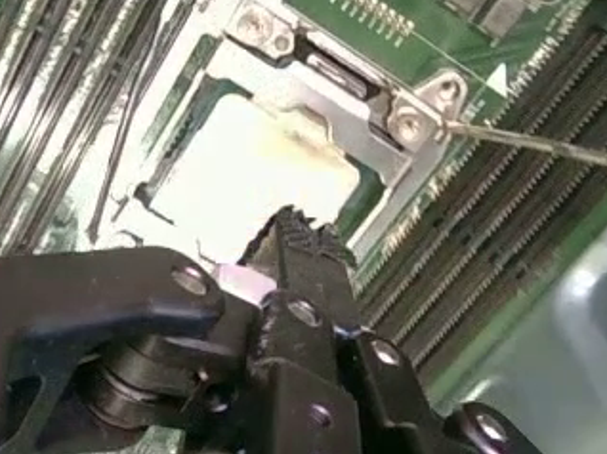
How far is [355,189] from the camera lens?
20.7cm

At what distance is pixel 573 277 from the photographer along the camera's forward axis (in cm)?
22.6

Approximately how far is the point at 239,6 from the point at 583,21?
84mm

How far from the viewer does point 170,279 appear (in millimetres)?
109

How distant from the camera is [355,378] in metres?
0.12

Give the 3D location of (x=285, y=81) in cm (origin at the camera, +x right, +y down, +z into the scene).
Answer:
(-0.5, -3.6, 19.2)

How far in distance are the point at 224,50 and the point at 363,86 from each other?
0.04 metres

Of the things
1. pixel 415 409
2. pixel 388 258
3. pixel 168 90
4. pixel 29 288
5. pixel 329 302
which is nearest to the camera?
pixel 29 288

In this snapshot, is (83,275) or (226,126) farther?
(226,126)

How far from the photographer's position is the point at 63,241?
212 mm

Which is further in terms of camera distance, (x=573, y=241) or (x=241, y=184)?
(x=573, y=241)

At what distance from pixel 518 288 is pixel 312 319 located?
4.73 inches

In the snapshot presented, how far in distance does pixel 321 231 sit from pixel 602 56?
0.09 m

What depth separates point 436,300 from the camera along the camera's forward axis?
8.94 inches

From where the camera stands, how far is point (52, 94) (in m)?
0.19

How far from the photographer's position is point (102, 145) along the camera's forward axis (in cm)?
20.0

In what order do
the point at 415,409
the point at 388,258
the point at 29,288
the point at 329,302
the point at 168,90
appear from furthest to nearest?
the point at 388,258, the point at 168,90, the point at 329,302, the point at 415,409, the point at 29,288

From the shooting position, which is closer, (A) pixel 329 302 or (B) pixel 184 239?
(A) pixel 329 302

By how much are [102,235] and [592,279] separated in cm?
13.9

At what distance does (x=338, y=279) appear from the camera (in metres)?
0.15

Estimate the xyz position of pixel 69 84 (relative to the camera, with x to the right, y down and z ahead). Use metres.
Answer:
(-0.059, -0.036, 0.193)

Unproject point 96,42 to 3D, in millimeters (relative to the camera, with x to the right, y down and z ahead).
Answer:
(-51, -45, 189)

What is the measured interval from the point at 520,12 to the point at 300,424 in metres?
0.14
